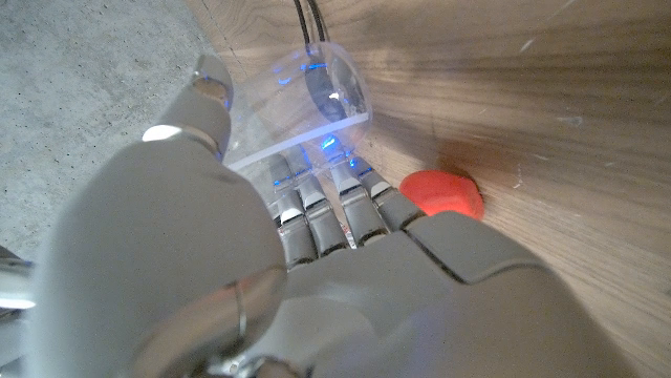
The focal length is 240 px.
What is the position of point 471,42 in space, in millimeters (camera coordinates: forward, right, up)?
(114, 68, 67)

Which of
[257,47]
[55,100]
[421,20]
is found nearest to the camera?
[421,20]

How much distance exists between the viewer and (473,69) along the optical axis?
0.396ft

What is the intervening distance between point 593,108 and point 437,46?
72 mm

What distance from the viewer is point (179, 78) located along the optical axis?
0.703 m

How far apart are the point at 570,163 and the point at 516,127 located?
2.7cm

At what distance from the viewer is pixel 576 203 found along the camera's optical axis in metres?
0.120

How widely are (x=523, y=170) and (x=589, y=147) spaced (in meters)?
0.032

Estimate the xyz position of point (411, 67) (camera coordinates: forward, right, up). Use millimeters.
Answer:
(152, 52, 75)

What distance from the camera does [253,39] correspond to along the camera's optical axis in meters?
0.372

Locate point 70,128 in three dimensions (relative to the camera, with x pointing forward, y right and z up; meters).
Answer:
(0.623, -0.687, 0.160)

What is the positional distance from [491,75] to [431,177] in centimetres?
7.3

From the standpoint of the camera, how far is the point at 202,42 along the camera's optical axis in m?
0.701

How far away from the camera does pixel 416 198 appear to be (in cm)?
17.2

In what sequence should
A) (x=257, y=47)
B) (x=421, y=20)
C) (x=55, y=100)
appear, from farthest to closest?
(x=55, y=100), (x=257, y=47), (x=421, y=20)

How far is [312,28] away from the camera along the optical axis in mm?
209

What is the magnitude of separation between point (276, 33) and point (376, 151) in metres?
0.183

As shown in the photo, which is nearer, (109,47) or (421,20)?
(421,20)

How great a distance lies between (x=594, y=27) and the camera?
8.0 centimetres

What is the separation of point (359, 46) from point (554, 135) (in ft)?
0.441

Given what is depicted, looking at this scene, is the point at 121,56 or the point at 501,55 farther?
the point at 121,56

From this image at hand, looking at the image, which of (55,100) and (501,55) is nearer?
(501,55)

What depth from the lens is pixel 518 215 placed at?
15.5cm
